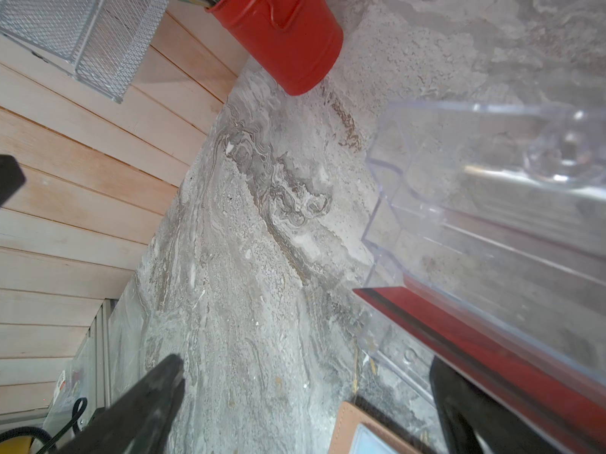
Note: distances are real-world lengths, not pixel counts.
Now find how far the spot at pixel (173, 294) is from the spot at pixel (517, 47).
0.425 m
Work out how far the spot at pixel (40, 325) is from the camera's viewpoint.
0.494 m
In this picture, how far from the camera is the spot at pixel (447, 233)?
0.157 m
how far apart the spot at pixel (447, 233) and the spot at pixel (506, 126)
0.070 m
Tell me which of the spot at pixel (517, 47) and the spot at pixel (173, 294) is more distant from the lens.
the spot at pixel (173, 294)
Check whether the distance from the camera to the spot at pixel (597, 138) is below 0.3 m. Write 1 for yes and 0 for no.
1
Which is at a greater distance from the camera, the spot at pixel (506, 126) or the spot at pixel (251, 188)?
the spot at pixel (251, 188)
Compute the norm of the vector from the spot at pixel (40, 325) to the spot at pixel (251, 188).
0.520 m
